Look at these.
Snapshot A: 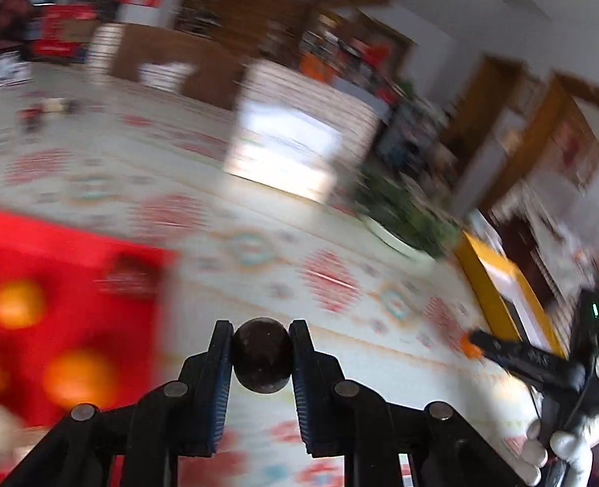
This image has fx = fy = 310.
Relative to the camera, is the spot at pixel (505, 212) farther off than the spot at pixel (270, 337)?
Yes.
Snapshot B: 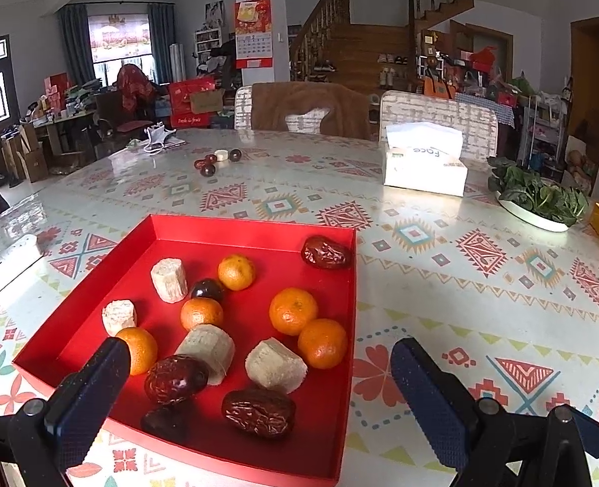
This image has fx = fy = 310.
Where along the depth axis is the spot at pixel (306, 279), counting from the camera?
29.0 centimetres.
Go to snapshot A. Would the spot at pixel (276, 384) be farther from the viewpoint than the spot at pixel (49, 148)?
No.
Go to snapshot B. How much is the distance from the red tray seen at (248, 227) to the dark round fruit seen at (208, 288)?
9.7 centimetres.
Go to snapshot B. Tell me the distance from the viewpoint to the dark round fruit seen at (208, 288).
24.6 centimetres.
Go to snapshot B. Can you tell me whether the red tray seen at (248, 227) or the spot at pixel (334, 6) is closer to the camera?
The red tray seen at (248, 227).
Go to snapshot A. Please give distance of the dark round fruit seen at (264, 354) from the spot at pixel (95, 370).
10.4 centimetres.
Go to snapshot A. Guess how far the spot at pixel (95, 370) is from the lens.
12.9 centimetres.
